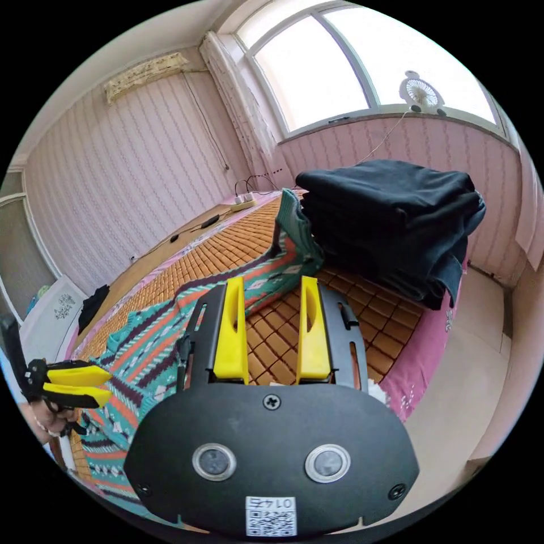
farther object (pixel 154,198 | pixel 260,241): pixel 154,198
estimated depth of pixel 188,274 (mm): 544
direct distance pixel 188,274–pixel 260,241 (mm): 296
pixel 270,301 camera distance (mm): 296
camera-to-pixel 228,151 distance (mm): 1427
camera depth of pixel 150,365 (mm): 247
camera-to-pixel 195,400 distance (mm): 41
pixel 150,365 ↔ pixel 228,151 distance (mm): 2014
